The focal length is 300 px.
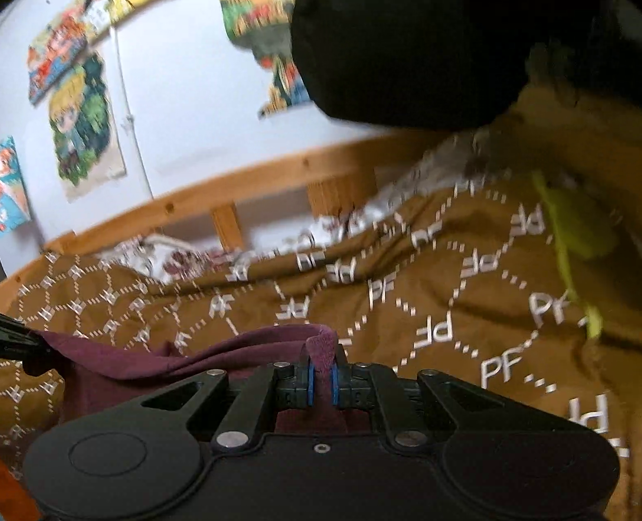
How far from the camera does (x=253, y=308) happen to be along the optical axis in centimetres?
34.1

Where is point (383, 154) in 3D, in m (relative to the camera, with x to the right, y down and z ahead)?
(0.104, -0.179, 0.485)

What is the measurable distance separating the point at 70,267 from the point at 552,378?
0.732m

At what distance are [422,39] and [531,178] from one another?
0.168 meters

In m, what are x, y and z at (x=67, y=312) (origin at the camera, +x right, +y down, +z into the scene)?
(-0.468, 0.086, 0.413)

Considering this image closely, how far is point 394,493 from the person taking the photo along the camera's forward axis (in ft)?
0.124

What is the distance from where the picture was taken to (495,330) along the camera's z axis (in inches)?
7.74

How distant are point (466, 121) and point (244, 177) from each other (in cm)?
38.9

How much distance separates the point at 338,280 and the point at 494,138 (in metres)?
0.276

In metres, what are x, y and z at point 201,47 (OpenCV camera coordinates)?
(-0.244, -0.442, 0.481)

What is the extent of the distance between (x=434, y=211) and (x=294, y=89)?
0.397 m

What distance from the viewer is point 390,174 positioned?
0.496 m

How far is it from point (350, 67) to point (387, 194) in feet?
0.724

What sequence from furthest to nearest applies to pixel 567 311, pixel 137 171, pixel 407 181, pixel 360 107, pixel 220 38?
pixel 137 171
pixel 220 38
pixel 407 181
pixel 360 107
pixel 567 311

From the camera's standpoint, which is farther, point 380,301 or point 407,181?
point 407,181

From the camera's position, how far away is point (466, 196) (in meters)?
0.267

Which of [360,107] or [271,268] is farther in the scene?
[271,268]

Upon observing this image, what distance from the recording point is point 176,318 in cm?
37.6

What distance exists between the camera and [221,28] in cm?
46.2

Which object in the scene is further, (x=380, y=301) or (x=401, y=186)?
(x=401, y=186)

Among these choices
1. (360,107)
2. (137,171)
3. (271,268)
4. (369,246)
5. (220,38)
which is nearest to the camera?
(360,107)

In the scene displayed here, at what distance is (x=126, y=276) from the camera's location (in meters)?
0.499

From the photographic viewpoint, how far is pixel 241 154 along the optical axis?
1.869ft
